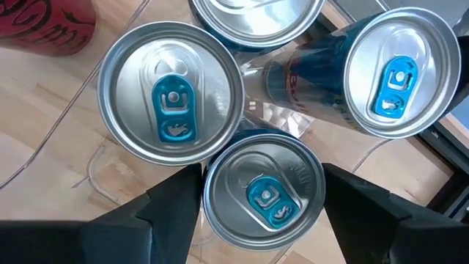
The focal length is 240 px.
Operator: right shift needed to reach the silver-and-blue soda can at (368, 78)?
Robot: yes
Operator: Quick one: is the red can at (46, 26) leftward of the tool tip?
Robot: yes
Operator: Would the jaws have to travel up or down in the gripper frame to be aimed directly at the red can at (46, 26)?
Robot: up
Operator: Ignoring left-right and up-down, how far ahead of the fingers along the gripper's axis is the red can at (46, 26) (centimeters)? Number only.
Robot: 6.1
